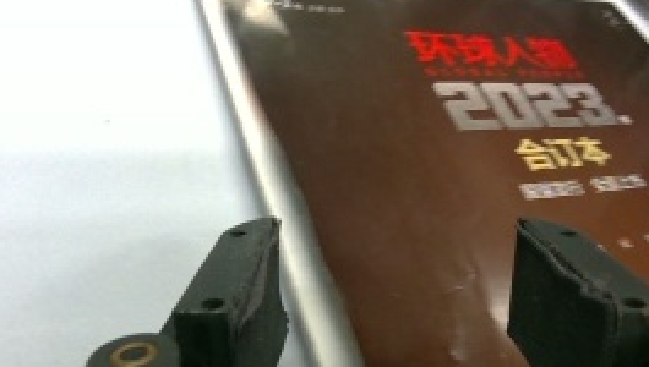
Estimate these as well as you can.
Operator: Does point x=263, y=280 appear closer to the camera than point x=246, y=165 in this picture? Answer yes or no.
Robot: yes
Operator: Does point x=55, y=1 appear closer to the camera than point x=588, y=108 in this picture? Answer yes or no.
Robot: yes
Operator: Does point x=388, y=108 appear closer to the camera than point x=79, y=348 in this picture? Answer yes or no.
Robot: no
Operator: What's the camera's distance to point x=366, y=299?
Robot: about 127 millimeters
